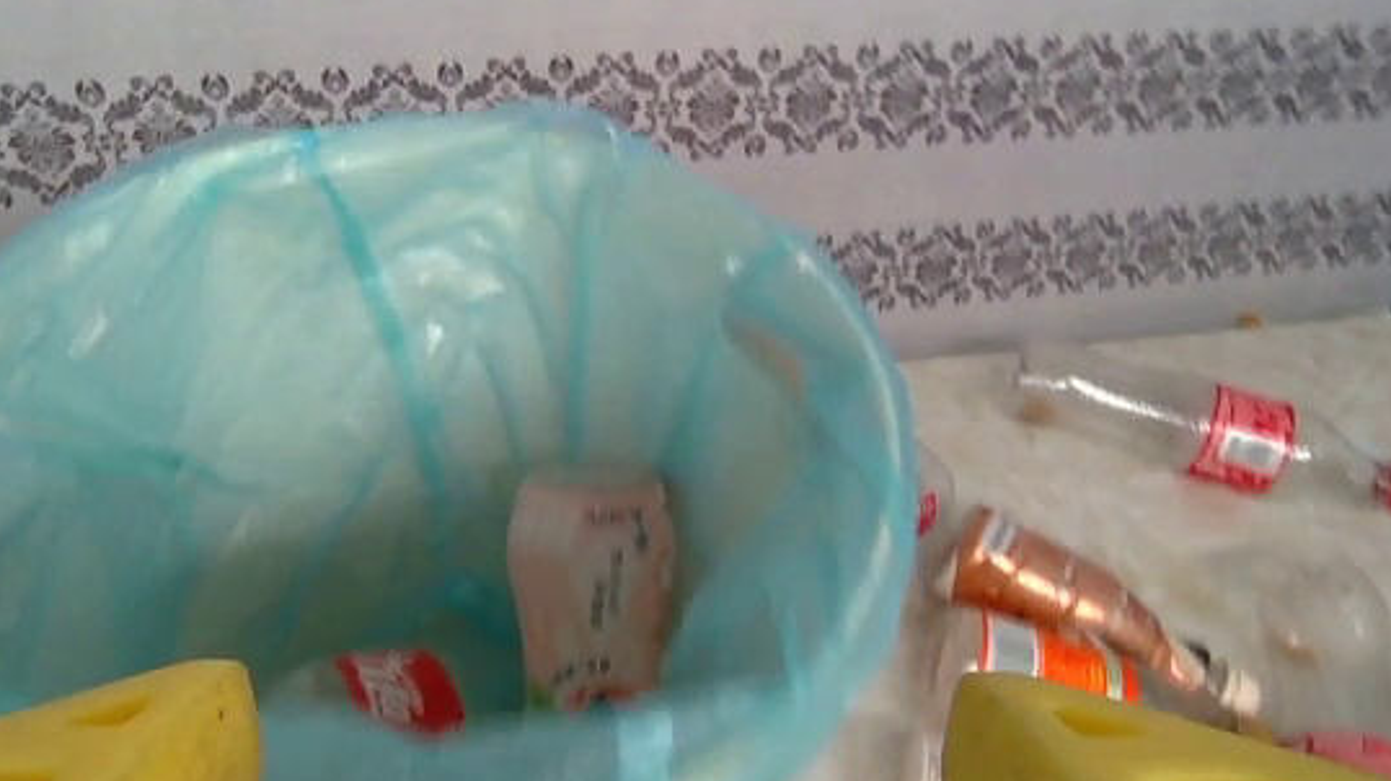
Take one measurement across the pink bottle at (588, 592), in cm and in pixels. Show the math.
Physical size: about 6.1 cm
Edges: (515, 592), (670, 592)
Size in pixels = 670 - 515 = 155 px
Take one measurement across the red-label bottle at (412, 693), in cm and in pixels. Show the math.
Physical size: about 4.3 cm
Edges: (347, 693), (456, 693)
Size in pixels = 456 - 347 = 109 px
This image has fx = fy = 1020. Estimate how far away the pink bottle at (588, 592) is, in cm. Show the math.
Depth = focal length * physical size / size in pixels = 1020 * 6.1 / 155 = 40.1 cm
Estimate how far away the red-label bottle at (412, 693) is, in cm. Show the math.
Depth = focal length * physical size / size in pixels = 1020 * 4.3 / 109 = 40.2 cm
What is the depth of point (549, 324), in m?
0.403
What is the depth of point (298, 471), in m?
0.421
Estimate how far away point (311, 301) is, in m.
0.385
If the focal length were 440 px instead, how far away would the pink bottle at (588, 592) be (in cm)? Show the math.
Depth = focal length * physical size / size in pixels = 440 * 6.1 / 155 = 17.3 cm
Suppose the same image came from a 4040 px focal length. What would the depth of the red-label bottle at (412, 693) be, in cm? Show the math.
Depth = focal length * physical size / size in pixels = 4040 * 4.3 / 109 = 159.4 cm
